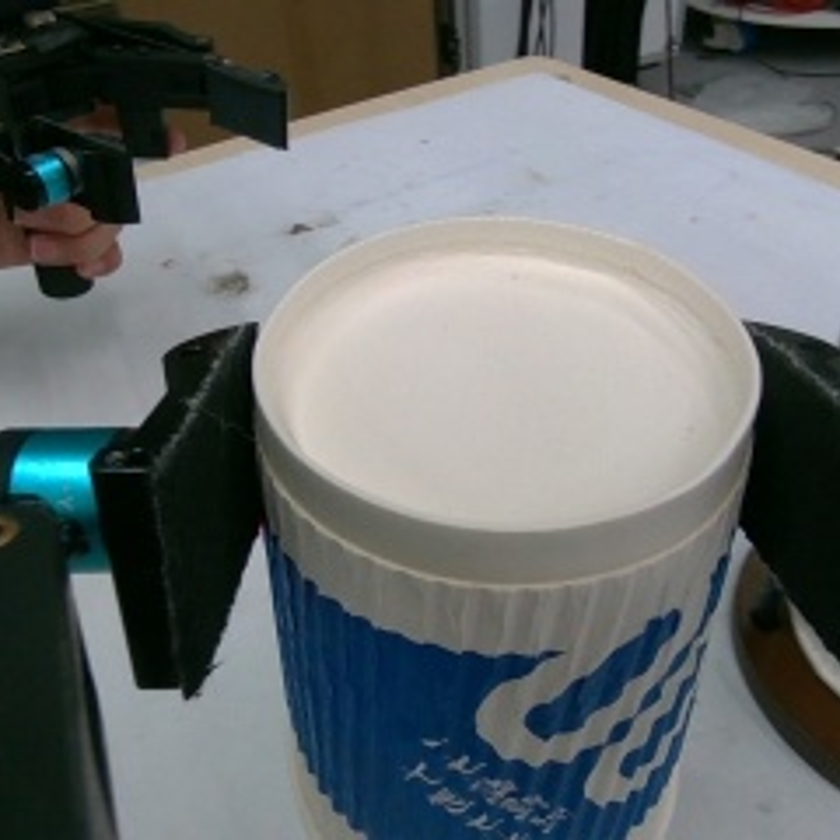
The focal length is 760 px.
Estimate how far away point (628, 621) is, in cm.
8.1
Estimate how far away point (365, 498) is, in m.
0.075
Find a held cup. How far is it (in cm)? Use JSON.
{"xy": [502, 579], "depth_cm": 7.5}
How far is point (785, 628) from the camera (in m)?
0.221
